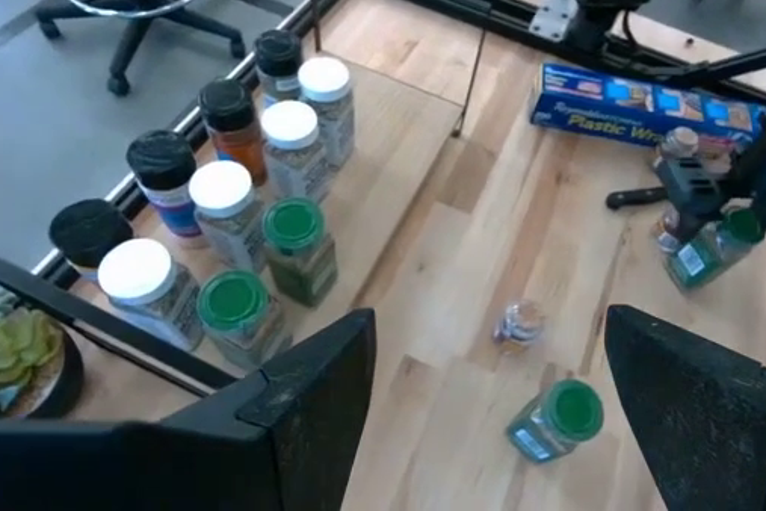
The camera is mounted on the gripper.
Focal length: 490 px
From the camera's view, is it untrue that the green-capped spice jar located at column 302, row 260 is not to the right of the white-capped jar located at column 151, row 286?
yes

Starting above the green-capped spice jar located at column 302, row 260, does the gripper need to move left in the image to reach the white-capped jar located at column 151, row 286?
yes

